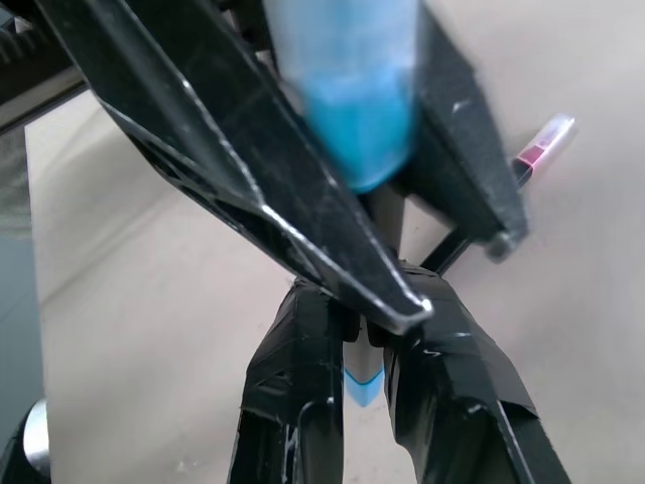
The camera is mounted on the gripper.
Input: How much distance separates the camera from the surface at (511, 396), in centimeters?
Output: approx. 5.8 cm
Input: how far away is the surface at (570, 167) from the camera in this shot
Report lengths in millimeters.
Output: approx. 166 mm
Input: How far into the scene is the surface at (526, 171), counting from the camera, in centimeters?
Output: approx. 17.0 cm
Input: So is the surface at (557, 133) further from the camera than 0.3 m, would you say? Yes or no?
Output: no
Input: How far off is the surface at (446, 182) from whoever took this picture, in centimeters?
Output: approx. 5.5 cm
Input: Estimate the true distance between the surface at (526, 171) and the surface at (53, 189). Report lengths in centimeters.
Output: approx. 29.6 cm
